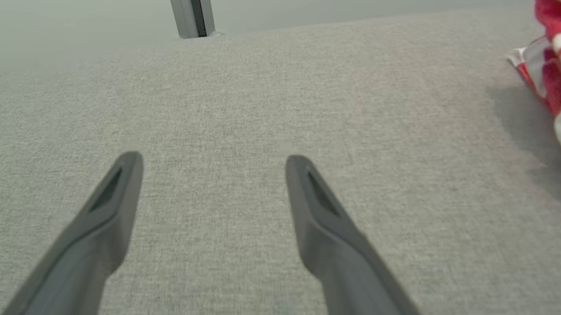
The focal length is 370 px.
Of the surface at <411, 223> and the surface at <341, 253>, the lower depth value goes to the surface at <341, 253>.
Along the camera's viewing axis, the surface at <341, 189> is 19.5 centimetres out.
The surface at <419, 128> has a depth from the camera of 22.7 centimetres.
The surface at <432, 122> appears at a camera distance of 23.2 centimetres.
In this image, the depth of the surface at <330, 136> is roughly 22.5 centimetres.
